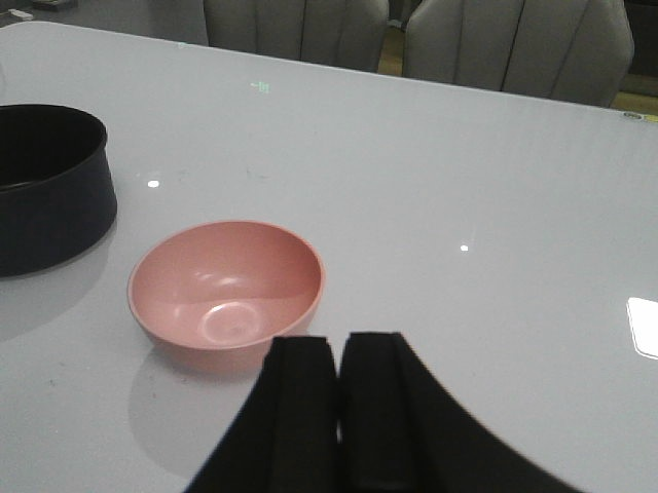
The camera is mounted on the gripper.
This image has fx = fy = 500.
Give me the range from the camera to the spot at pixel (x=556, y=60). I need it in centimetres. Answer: 112.7 cm
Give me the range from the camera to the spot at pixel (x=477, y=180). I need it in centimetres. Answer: 59.7 cm
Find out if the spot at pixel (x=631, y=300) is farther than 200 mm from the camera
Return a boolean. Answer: true
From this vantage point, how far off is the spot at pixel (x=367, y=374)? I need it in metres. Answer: 0.094 m
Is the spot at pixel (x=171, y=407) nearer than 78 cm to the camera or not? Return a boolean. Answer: true
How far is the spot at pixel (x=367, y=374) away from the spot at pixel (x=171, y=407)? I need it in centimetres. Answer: 27.9 cm
